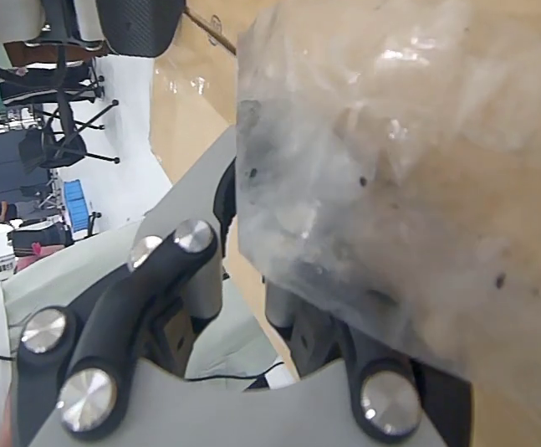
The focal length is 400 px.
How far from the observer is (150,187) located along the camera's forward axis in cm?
284.7

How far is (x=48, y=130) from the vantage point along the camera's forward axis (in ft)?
10.424

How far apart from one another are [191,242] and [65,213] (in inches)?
190.65

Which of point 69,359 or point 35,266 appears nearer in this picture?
point 69,359

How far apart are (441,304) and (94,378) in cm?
5.7

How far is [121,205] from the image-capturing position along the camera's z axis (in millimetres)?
3524

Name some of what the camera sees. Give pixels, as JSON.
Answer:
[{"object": "crumpled clear plastic bag", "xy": [452, 201]}]

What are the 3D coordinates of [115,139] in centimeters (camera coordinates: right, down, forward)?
(-130.5, -67.3, 320.7)

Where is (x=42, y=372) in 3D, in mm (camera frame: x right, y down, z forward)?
(-36, 23, 67)

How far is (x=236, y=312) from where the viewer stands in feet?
2.458

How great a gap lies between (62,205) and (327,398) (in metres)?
4.901

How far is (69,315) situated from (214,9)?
0.131 metres

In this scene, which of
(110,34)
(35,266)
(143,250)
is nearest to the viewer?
(143,250)

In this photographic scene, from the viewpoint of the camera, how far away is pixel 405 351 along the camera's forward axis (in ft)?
0.236

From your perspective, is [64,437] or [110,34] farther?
[110,34]

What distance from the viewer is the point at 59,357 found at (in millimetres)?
68

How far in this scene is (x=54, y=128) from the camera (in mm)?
3272

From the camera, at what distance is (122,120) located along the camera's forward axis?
2.961m
